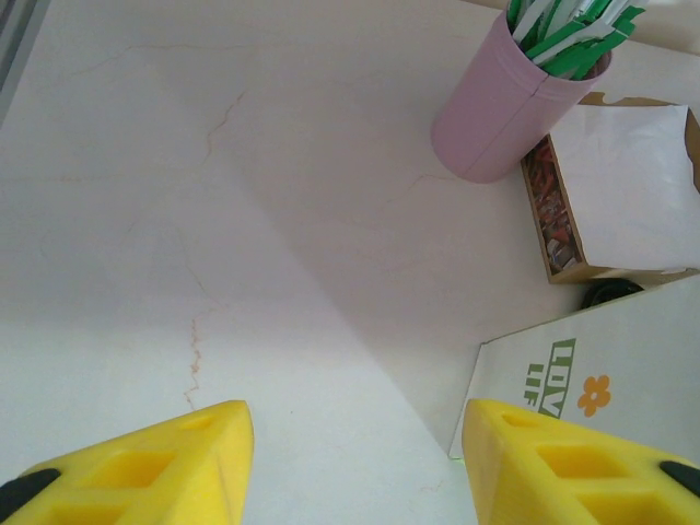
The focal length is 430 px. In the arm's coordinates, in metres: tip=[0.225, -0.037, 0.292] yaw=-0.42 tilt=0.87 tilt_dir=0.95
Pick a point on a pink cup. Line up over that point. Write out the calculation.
Pink cup: at (498, 109)
Spot straight below the gripper: (277, 436)
Gap right in the image ≈ 0.173 m
Gap up in the image ≈ 0.271 m
Image right, in the arm's axes = (cos(yaw), sin(yaw)) = (cos(-0.42), sin(-0.42)) = (0.913, -0.408)
Image up, in the arm's axes = (-sin(yaw), cos(yaw)) = (0.408, 0.913)
Move = gap right × image right + gap up × image up = 0.173 × (0.913, -0.408) + 0.271 × (0.408, 0.913) = (0.269, 0.177) m
Goal = tip + move = (0.225, -0.037) + (0.269, 0.177) = (0.494, 0.140) m
Distance to move = √(0.269² + 0.177²) = 0.322 m
Lined up before the move (within 0.02 m)? 0.322 ≥ 0.02, so no
